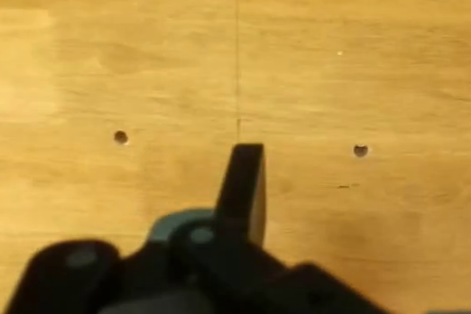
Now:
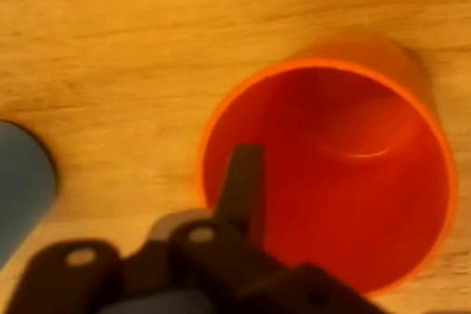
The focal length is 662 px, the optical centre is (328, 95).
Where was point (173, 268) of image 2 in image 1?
on the gripper
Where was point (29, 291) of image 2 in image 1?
on the gripper
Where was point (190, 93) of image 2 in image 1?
out of view
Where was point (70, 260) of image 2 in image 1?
on the gripper
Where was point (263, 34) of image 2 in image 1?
out of view
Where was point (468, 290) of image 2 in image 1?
out of view
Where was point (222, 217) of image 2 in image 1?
on the gripper
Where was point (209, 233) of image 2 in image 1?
on the gripper
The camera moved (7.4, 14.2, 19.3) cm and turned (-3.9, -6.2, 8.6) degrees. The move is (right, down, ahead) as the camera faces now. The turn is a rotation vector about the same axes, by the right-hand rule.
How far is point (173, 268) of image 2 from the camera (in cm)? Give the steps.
Match in image 1: it moves with the camera, so can't triangulate
Estimated depth ~ 11.1 cm
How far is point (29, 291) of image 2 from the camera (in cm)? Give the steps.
Match in image 1: it moves with the camera, so can't triangulate
Estimated depth ~ 9.8 cm
